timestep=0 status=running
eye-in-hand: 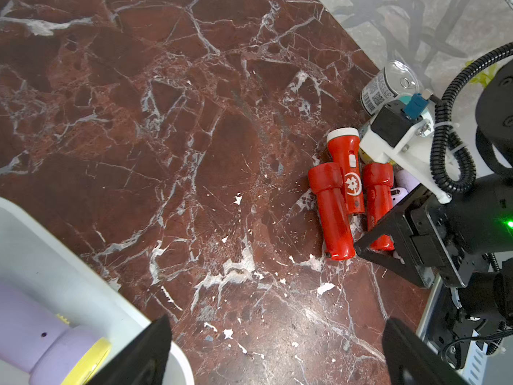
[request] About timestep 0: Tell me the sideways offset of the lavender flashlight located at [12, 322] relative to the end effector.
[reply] 198 mm to the left.
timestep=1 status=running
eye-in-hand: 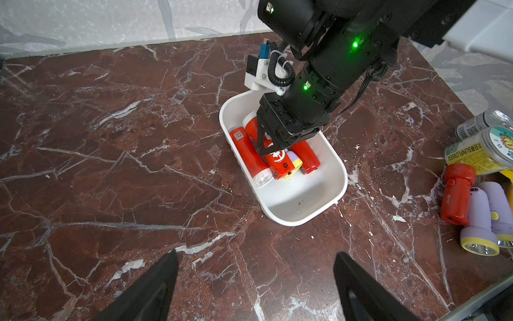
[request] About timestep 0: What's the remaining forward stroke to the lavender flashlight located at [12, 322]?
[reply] 60 mm.
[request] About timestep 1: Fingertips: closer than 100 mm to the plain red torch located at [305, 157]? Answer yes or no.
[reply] No.
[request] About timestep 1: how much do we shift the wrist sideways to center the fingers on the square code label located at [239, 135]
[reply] 32 mm to the left.
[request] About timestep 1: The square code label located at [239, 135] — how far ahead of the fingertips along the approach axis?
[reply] 268 mm.
